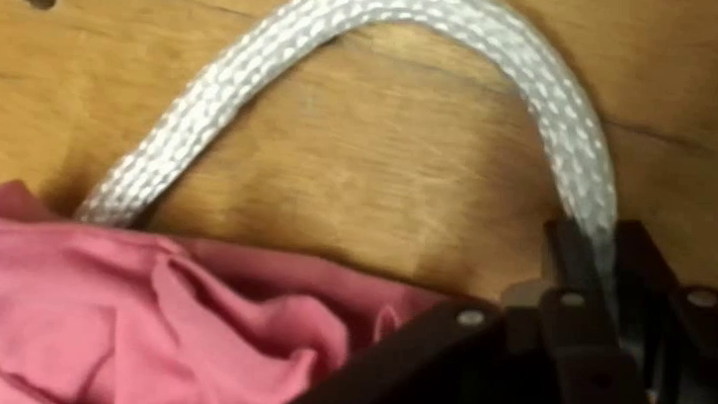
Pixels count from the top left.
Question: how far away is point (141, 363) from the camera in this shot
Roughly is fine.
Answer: ~194 millimetres

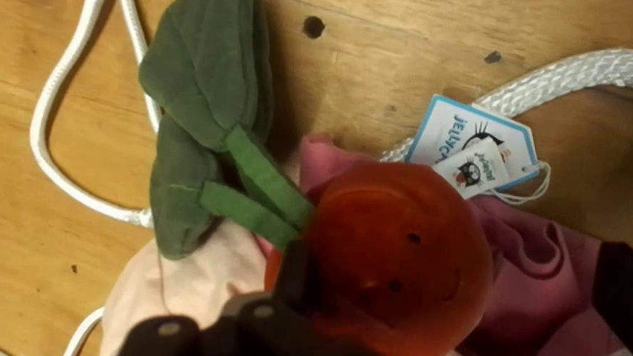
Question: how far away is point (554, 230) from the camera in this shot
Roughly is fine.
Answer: ~196 millimetres

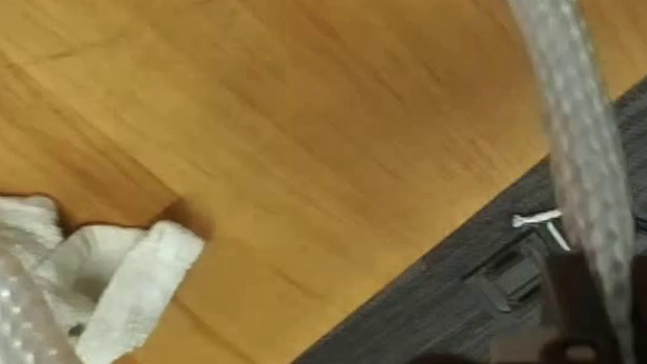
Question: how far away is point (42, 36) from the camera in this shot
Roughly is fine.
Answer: ~352 millimetres

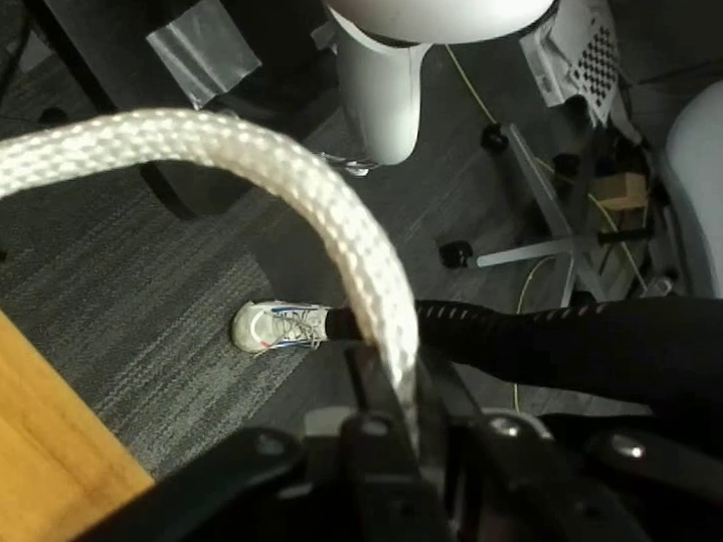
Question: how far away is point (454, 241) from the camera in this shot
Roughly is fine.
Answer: ~1875 millimetres

